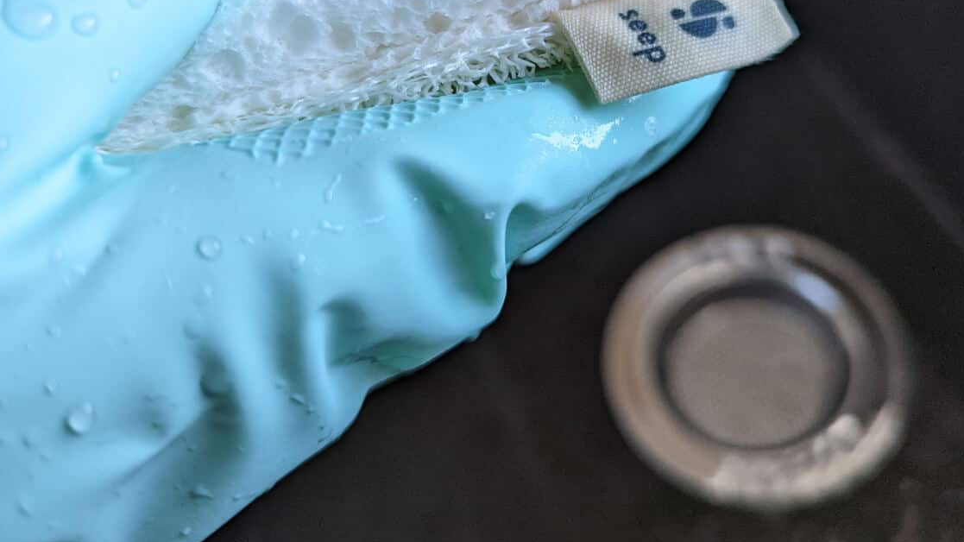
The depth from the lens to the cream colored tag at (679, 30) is 161 millimeters.
